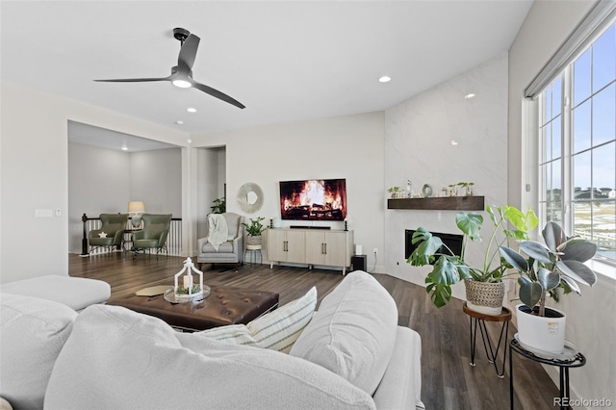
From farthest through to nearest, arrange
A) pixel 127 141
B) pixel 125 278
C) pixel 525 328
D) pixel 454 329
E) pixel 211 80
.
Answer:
pixel 127 141, pixel 125 278, pixel 211 80, pixel 454 329, pixel 525 328

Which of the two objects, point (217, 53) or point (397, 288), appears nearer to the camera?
point (217, 53)

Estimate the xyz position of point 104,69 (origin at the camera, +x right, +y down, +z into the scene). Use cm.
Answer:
(-234, -155, 335)

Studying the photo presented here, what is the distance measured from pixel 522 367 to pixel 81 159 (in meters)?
8.97

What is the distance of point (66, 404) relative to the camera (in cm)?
66

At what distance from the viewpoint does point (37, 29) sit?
2.59 meters

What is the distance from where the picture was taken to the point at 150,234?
21.9 ft

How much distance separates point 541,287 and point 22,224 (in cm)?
541

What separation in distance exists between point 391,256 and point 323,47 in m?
3.27

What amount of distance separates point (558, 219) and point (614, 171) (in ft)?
2.63

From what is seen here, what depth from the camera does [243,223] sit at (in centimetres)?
579

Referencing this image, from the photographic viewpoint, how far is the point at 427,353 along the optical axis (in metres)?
2.26

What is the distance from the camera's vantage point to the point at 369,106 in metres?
4.72

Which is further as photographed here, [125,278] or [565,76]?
[125,278]

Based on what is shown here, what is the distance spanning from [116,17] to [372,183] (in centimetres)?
393

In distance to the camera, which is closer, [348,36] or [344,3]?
[344,3]

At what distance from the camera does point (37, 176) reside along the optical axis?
3959 mm

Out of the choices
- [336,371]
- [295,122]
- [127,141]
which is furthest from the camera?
[127,141]

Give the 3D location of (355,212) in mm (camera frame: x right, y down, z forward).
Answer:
(840, 127, 5141)

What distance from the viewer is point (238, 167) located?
615cm

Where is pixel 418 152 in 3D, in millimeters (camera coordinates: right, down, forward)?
(1608, -765, 4254)

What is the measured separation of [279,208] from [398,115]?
8.98ft

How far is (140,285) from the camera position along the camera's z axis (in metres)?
4.23
